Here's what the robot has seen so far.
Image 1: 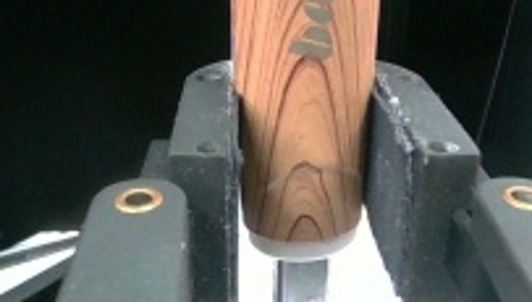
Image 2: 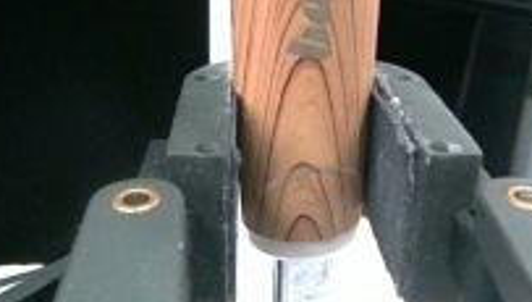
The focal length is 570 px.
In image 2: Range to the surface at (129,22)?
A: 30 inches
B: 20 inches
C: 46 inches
C

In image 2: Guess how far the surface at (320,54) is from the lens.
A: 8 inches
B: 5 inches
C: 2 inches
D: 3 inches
D

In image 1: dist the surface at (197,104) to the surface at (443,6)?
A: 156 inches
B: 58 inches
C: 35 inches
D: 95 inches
B

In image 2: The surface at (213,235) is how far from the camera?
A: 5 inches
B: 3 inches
B

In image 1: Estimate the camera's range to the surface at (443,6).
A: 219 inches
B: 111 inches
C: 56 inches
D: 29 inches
C

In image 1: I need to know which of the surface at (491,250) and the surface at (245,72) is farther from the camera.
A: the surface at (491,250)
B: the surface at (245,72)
B

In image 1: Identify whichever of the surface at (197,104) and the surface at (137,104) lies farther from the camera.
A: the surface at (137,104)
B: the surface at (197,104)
A

